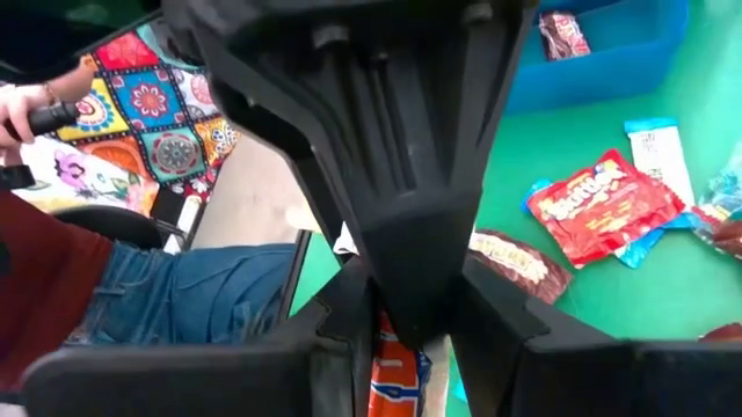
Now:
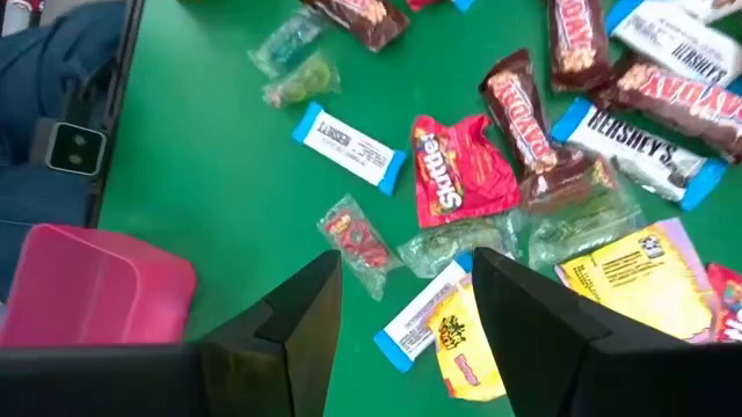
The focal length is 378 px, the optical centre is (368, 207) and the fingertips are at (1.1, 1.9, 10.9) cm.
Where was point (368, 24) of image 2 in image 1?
[531, 285]
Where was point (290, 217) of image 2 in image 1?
out of view
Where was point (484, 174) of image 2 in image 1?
out of view
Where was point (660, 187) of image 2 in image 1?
out of view
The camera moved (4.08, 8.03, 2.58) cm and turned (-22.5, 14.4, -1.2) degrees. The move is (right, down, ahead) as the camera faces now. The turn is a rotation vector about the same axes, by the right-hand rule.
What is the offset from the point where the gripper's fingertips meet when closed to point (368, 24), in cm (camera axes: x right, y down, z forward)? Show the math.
Match in image 1: (531, 285)
Lens distortion: small
With the camera's turn undone = (531, 285) rotated by (22.5, -14.4, 1.2) degrees = (426, 136)
Parallax in y = 136 - 24 = 112 px
Pixels from centre = 136 - 207 = -71 px
Depth = (focal length * move down - pixels from centre * move ahead) / parallax = (378 * 8.03 - (-71) * 2.58) / 112 = (3035.34 - (-183.18)) / 112 = 3218.52 / 112 = 28.7 cm
Right of the camera ≈ 0.0 cm
Down from the camera ≈ -14.1 cm
Offset = (right, down, depth) - fingertips = (0.0, -14.1, 28.7) - (1.1, 1.9, 10.9) = (-1.1, -16.0, 17.8) cm
Would closing now pinch that exact spot? no
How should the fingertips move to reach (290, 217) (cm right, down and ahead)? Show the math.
Match in image 1: out of view, so can't triangulate
Depth ≈ 30.9 cm
Right of the camera = (x - centre x) * depth / focal length = (290 - 368) * 30.9 / 378 = -6.4 cm
Down from the camera = (y - centre y) * depth / focal length = (217 - 207) * 30.9 / 378 = 0.8 cm
Offset = (right, down, depth) - fingertips = (-6.4, 0.8, 30.9) - (1.1, 1.9, 10.9) = (-7.5, -1.1, 20.0) cm
Would closing now pinch that exact spot? no
